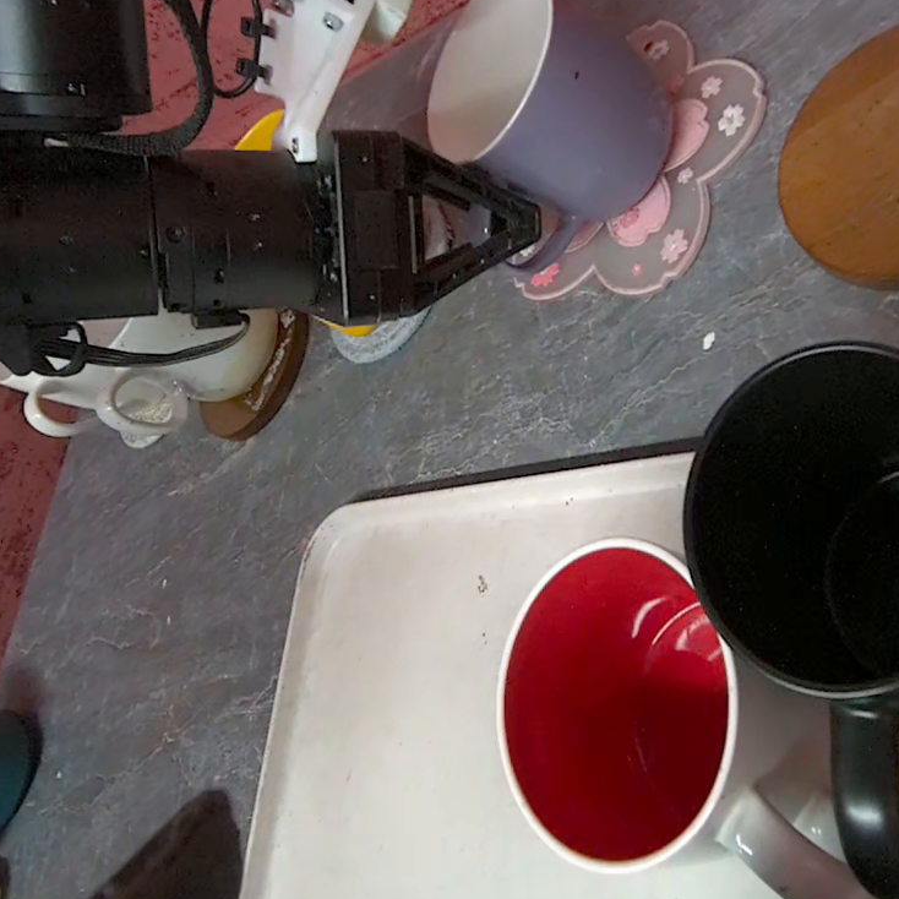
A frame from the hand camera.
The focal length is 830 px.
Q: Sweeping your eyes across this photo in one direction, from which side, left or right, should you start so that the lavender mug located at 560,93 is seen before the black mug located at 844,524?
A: left
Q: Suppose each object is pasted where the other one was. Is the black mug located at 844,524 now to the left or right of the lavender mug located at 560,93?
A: left
